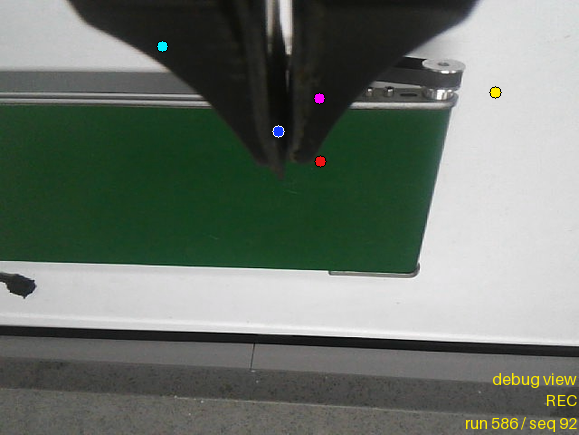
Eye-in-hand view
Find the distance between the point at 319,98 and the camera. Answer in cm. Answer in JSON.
{"estimate_cm": 7.9}
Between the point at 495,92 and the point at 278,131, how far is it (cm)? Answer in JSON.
{"estimate_cm": 33.0}
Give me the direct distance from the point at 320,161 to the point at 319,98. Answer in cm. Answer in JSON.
{"estimate_cm": 25.9}
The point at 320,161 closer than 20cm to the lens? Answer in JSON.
{"estimate": false}
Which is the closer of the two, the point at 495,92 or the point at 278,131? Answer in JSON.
{"estimate": "point at 278,131"}
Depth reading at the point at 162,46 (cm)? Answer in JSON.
{"estimate_cm": 6.1}
